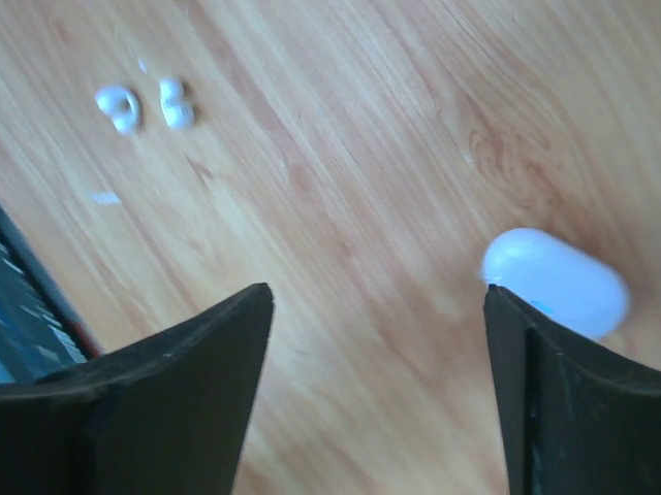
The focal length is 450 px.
TCP to the white scratch near (103, 198) along tool axis ... 15 centimeters.
the white scratch near (103, 198) left/right from fingers ... Left by 21 centimeters.
